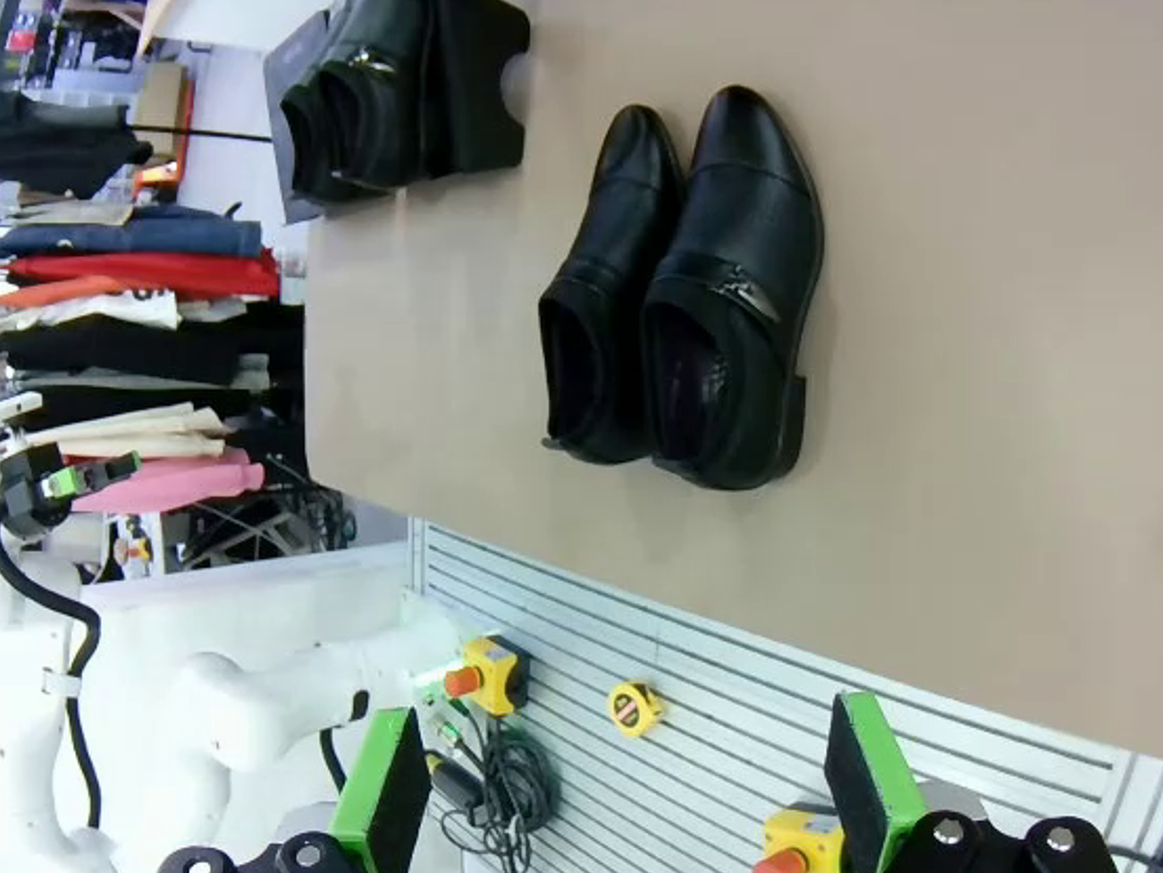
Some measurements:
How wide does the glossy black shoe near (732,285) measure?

The width of the glossy black shoe near (732,285) is 0.100 m.

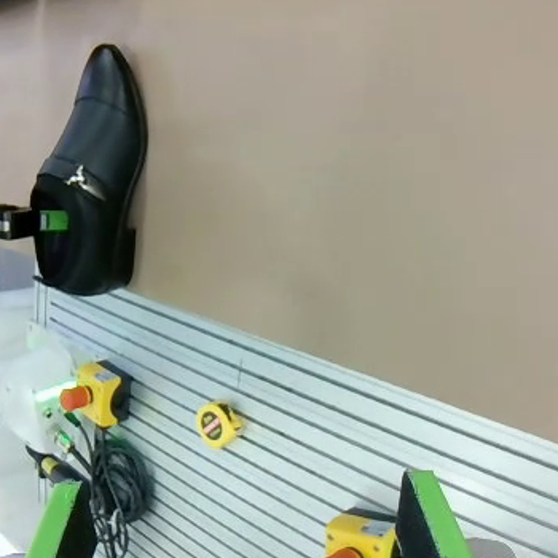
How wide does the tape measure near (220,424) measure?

The width of the tape measure near (220,424) is 0.059 m.

